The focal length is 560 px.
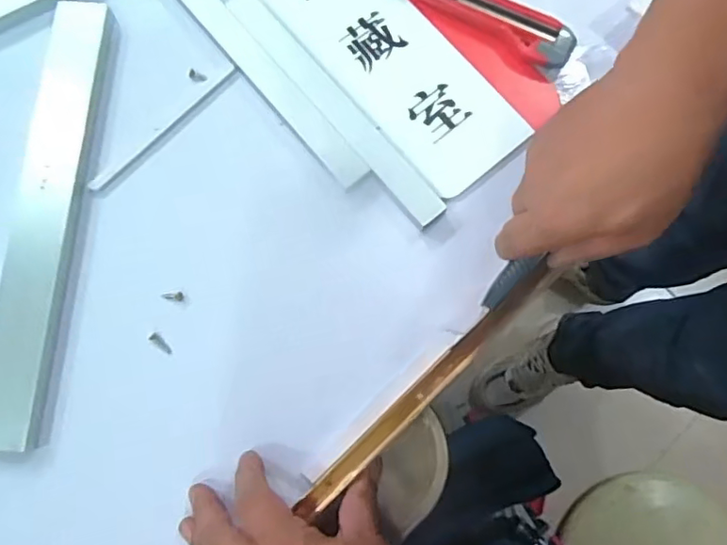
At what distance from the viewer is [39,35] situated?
46.5 cm

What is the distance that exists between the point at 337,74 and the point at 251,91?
7.2cm

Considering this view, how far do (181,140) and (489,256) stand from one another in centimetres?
26.1

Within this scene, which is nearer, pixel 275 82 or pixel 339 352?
pixel 339 352

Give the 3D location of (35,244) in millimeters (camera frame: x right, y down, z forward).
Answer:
(-249, -22, 428)

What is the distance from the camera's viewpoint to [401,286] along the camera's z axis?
425mm

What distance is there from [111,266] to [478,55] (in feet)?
1.109

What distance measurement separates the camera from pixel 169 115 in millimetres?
453

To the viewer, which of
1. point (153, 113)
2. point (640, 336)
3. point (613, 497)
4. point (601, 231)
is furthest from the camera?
point (613, 497)

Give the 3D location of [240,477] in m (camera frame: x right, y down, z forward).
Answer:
(-0.079, 0.133, 0.366)

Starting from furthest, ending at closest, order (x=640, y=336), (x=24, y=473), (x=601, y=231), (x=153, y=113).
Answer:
(x=640, y=336) → (x=153, y=113) → (x=24, y=473) → (x=601, y=231)

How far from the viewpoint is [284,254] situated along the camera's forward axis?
1.419ft

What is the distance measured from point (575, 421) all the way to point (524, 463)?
38.2cm

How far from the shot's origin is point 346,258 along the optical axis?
0.430 metres

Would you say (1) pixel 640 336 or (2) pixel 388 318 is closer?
(2) pixel 388 318

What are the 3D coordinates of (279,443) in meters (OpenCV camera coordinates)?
(-0.060, 0.122, 0.402)

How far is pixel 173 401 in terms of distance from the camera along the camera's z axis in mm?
408

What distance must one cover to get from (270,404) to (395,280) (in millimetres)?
129

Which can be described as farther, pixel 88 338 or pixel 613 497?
pixel 613 497

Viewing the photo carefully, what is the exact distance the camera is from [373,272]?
0.428m

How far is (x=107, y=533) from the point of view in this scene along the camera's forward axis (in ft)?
1.307

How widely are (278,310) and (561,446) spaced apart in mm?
913

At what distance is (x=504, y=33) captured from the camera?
45.1 centimetres
